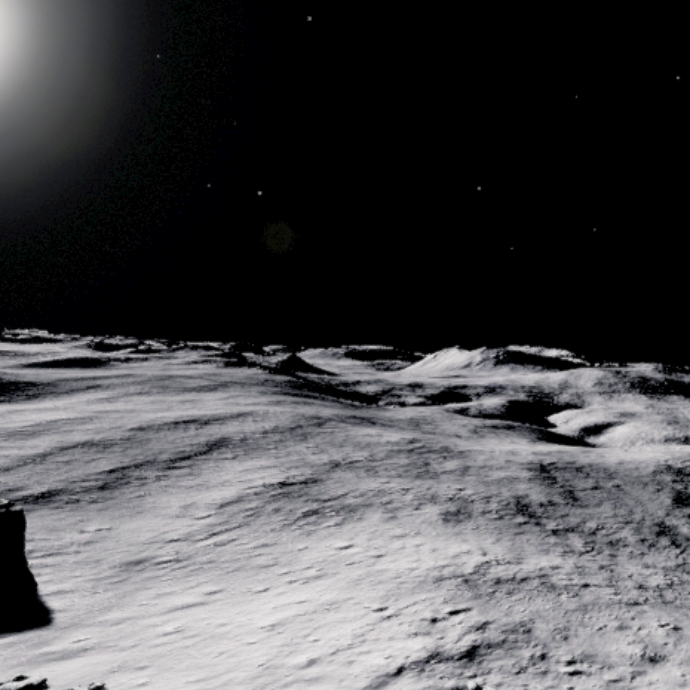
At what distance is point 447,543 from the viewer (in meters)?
34.4

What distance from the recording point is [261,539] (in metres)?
37.7

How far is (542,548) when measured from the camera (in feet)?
115

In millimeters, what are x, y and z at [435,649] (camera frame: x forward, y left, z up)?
(19539, -3588, -11724)

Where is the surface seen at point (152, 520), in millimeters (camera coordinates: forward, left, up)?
(43590, 16353, -14931)

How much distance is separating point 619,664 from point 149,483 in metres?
46.9

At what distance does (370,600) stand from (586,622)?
9.93 meters

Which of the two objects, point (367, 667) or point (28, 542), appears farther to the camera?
point (28, 542)

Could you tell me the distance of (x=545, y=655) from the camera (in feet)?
63.0

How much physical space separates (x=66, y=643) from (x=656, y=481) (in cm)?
5976

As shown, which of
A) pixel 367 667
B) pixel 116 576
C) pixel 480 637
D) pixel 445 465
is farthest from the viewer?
pixel 445 465

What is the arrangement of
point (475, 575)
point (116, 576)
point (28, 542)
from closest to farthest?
1. point (475, 575)
2. point (116, 576)
3. point (28, 542)

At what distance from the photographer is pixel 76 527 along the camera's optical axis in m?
42.4

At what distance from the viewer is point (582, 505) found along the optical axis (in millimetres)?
46851

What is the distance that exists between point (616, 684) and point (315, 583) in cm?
1518

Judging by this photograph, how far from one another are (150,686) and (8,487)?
44.2 m

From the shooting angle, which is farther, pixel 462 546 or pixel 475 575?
pixel 462 546

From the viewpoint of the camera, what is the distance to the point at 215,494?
163 feet

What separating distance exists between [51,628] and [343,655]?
14394mm

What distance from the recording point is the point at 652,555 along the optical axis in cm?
3576

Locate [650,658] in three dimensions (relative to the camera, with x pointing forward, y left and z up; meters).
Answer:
(19.20, -11.95, -12.15)

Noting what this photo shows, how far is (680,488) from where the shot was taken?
177 feet
